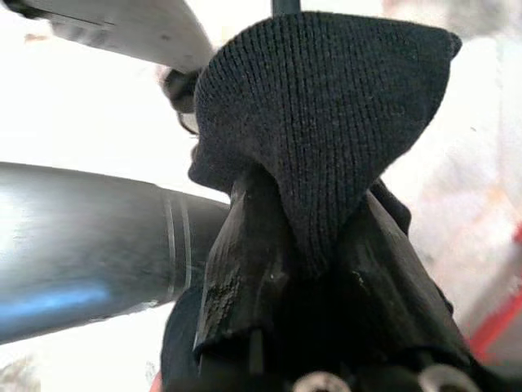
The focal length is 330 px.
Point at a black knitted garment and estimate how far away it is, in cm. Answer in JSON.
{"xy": [314, 97], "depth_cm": 6.0}
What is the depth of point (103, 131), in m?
0.895
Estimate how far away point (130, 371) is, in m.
0.759
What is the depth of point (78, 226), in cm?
16.2
